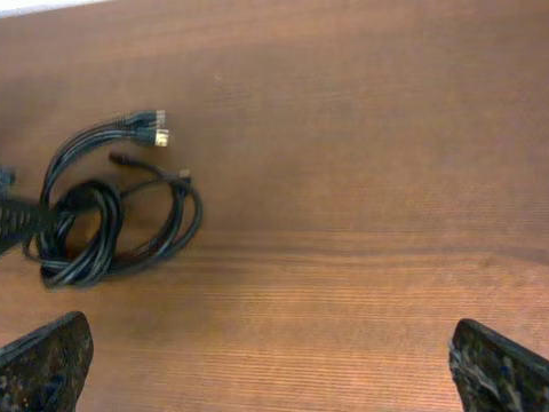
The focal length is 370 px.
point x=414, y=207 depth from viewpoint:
30.4 centimetres
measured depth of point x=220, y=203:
34.1 centimetres
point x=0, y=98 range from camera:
47.8 centimetres
